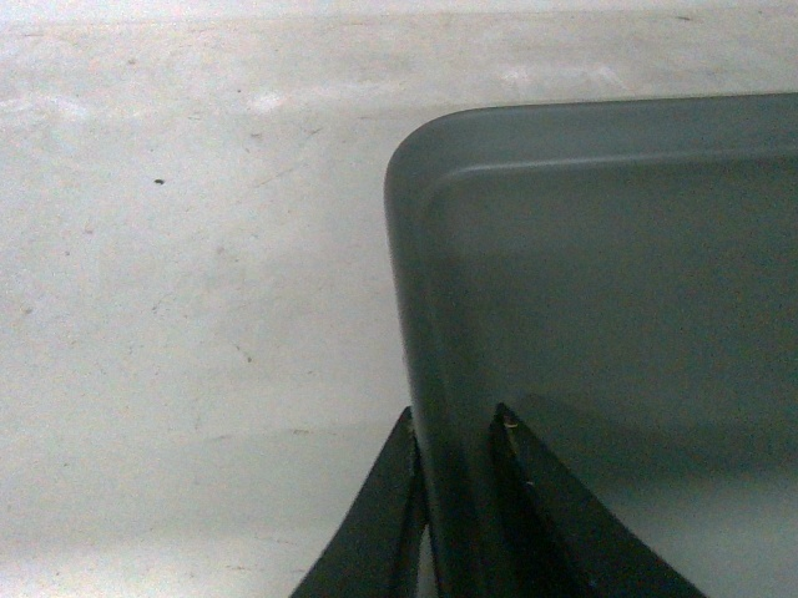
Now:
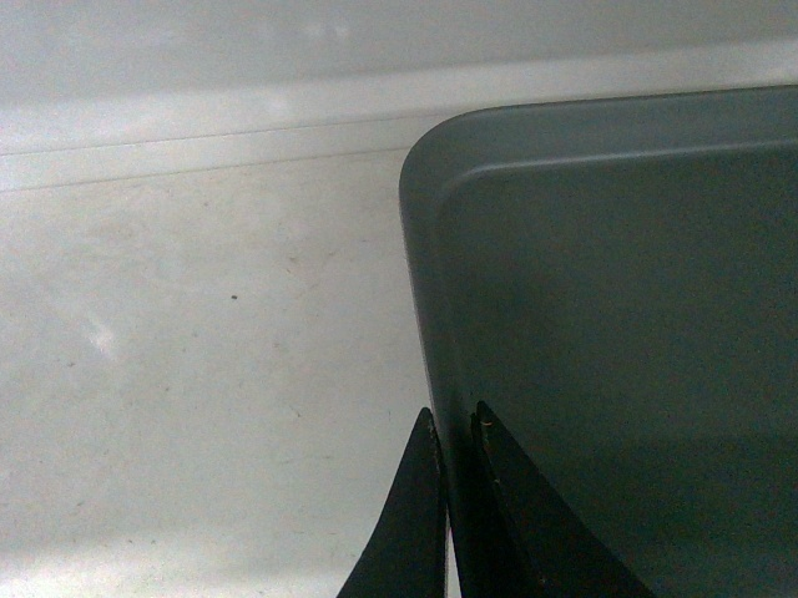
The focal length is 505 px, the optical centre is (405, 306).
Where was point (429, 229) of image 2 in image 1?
moved
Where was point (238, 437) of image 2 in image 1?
[141, 393]
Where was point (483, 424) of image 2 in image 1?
on the gripper
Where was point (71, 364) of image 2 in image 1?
out of view
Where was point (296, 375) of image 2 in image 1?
[248, 297]
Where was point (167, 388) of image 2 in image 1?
[30, 309]
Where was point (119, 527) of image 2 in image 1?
out of view
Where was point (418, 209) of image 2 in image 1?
moved
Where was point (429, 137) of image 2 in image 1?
moved
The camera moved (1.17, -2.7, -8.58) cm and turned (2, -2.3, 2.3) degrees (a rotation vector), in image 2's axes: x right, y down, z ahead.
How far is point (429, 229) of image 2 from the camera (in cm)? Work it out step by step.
Same point in image 1: it moved, so can't triangulate
Depth by eye ~ 14.1 cm
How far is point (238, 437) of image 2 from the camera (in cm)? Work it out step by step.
Same point in image 1: (141, 393)
Lens distortion: small
Corrected for the turn = (141, 393) rotated by (-2, 2.3, -2.3) degrees = (169, 419)
Disparity in x = 169 - 238 = -69 px
Pixels from centre = 169 - 405 = -236 px
Depth = (focal length * move right - pixels from centre * move ahead) / disparity = (505 * 1.17 - (-236) * (-8.58)) / (-69) = (590.85 - 2024.88) / (-69) = -1434.03 / (-69) = 20.8 cm
